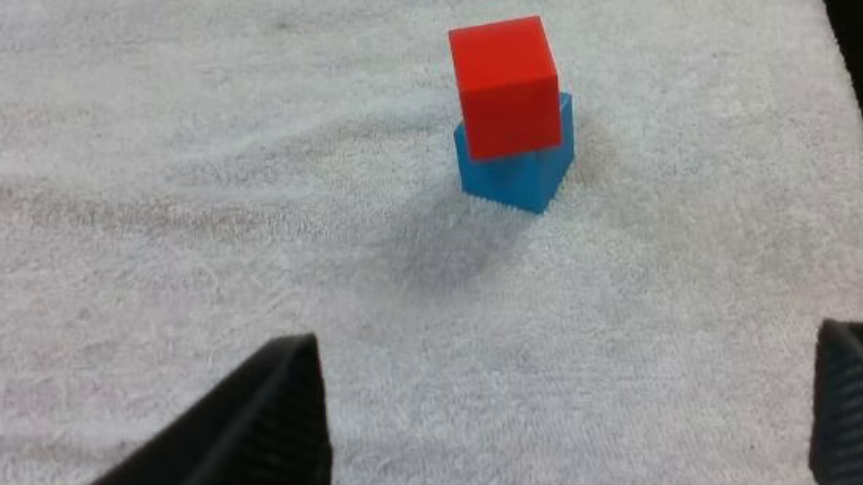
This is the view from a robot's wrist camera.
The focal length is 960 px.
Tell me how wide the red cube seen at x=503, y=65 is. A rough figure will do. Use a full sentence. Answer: The estimated width of the red cube seen at x=503, y=65 is 4 centimetres.
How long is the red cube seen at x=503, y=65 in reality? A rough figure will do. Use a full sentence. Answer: Lengthwise, the red cube seen at x=503, y=65 comes in at around 6 centimetres.
